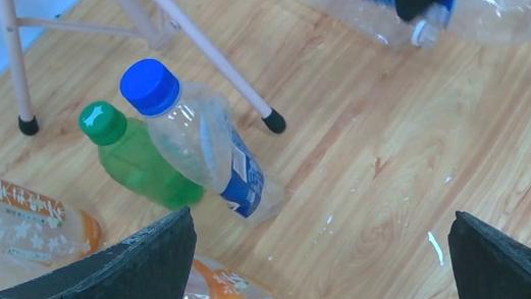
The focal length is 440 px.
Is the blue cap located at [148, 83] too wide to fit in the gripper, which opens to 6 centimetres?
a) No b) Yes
a
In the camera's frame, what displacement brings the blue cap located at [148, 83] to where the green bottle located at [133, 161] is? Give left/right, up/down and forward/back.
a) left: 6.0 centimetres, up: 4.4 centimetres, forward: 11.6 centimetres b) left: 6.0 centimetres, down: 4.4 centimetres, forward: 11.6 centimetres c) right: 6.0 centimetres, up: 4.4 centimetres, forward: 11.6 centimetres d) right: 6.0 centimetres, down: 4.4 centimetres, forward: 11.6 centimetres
b
